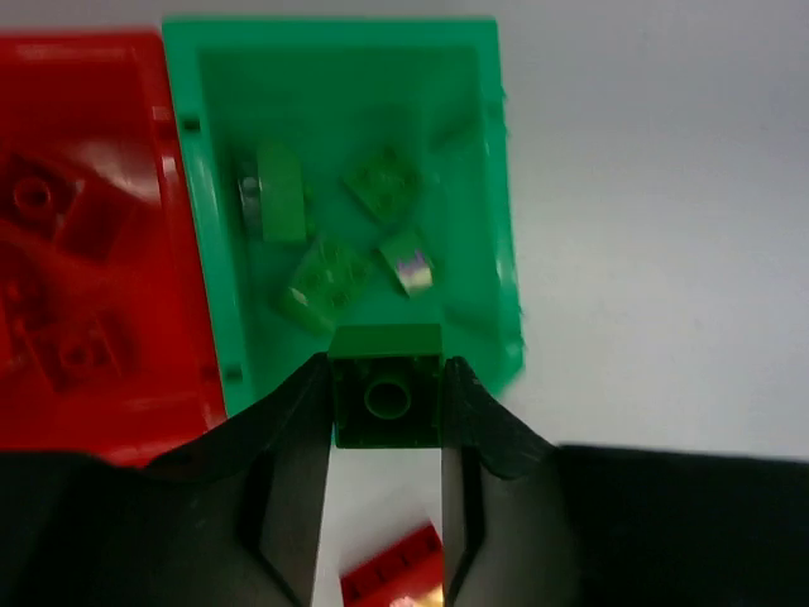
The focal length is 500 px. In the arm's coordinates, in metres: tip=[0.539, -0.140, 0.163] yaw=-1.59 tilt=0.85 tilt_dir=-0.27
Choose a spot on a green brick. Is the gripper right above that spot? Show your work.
Green brick: at (386, 402)
Going straight down, the gripper lands at: (381, 367)
Gap right in the image ≈ -0.002 m
Gap up in the image ≈ -0.007 m
Image right, in the arm's axes = (cos(yaw), sin(yaw)) = (cos(-1.59), sin(-1.59)) = (-0.019, -1.000)
Image up, in the arm's axes = (-sin(yaw), cos(yaw)) = (1.000, -0.019)
Move = gap right * image right + gap up * image up = -0.002 * (-0.019, -1.000) + (-0.007) * (1.000, -0.019) = (-0.007, 0.002) m
New position = tip + move = (0.539, -0.140) + (-0.007, 0.002) = (0.532, -0.138) m
Distance to move = sqrt((-0.007)^2 + 0.002^2) = 0.007 m
Lined up (within 0.02 m)? 0.007 < 0.02, so yes
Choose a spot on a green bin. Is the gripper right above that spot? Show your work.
Green bin: at (506, 253)
Going straight down, the gripper lands at: (381, 367)
Gap right in the image ≈ 0.062 m
Gap up in the image ≈ 0.037 m
Image right, in the arm's axes = (cos(yaw), sin(yaw)) = (cos(-1.59), sin(-1.59)) = (-0.019, -1.000)
Image up, in the arm's axes = (-sin(yaw), cos(yaw)) = (1.000, -0.019)
Move = gap right * image right + gap up * image up = 0.062 * (-0.019, -1.000) + 0.037 * (1.000, -0.019) = (0.036, -0.063) m
New position = tip + move = (0.539, -0.140) + (0.036, -0.063) = (0.575, -0.203) m
Distance to move = sqrt(0.036^2 + (-0.063)^2) = 0.073 m
Lined up (within 0.02 m)? 0.073 >= 0.02, so no
